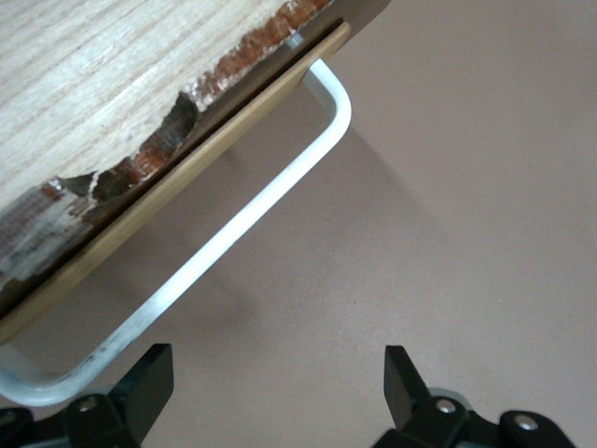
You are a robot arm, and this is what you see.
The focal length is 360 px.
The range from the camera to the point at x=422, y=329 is 30.4 cm.
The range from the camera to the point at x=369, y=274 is 30.0 cm.
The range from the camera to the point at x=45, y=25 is 10.3 cm.
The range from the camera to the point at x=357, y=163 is 31.0 cm.
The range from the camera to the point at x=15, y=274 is 9.3 cm.
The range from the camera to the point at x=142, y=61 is 10.7 cm.
